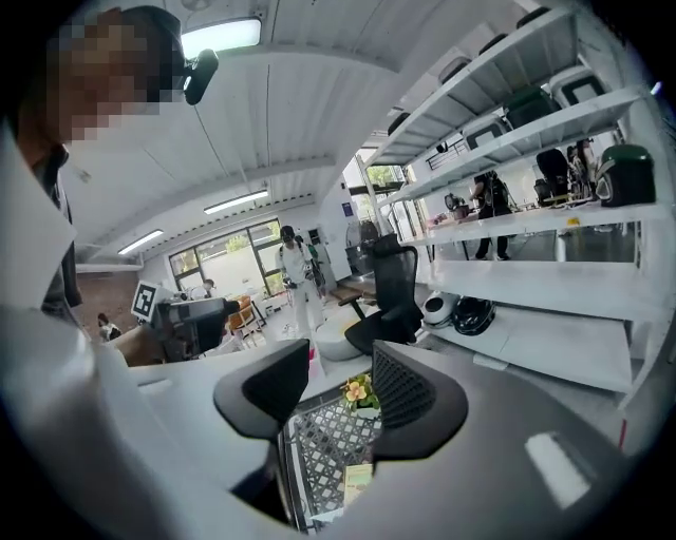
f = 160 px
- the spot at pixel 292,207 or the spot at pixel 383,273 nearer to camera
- The spot at pixel 383,273.
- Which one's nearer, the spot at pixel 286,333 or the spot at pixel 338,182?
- The spot at pixel 286,333.
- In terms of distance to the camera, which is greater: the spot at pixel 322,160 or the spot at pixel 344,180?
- The spot at pixel 344,180.
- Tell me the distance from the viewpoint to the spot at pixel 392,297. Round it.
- 1.3 m.
